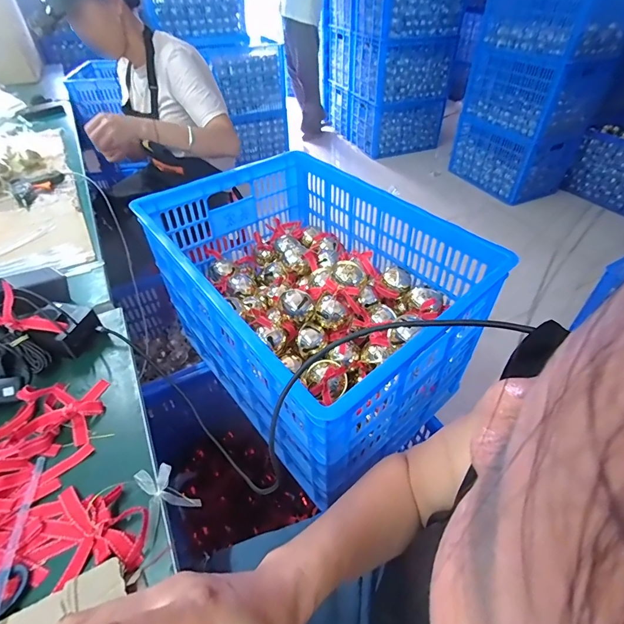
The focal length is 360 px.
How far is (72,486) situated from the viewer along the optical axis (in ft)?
1.39

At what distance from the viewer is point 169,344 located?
1287mm

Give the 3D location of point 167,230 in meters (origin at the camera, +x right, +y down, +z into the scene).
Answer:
(-0.334, -0.192, 0.848)

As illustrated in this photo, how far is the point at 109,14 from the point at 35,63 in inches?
46.95

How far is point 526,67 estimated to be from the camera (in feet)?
6.37

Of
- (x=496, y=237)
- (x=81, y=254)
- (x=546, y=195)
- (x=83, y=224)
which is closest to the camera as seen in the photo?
(x=81, y=254)

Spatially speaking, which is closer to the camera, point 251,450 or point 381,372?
point 381,372

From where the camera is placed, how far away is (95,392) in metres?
0.52

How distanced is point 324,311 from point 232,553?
0.45 meters

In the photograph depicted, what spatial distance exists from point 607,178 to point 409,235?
2.07 metres

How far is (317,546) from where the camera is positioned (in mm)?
283

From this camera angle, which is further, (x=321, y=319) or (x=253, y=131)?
(x=253, y=131)

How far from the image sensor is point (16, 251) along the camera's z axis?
760mm

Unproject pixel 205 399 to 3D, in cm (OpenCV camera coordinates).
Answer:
(-31.0, 25.7, 108.6)

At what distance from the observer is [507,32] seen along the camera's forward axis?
76.60 inches

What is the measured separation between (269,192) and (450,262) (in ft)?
1.72

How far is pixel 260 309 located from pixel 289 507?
1.902 ft

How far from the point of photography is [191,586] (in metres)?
0.20

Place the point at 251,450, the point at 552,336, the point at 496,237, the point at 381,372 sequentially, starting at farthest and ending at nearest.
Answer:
the point at 496,237 → the point at 251,450 → the point at 381,372 → the point at 552,336

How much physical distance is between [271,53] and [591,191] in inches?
85.68

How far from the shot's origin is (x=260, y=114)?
252.6 centimetres

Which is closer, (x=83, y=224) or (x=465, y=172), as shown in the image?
(x=83, y=224)

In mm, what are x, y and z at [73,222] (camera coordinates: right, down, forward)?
(-535, -203, 829)
